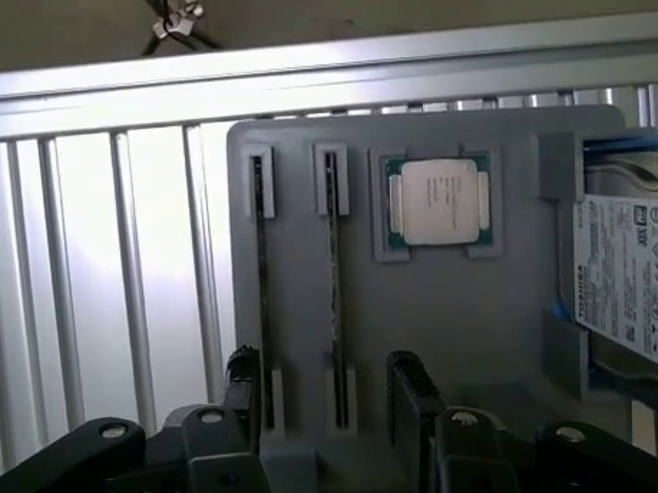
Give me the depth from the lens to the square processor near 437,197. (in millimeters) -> Somewhere near 278 mm.
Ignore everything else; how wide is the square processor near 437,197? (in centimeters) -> Approximately 4.9 cm.
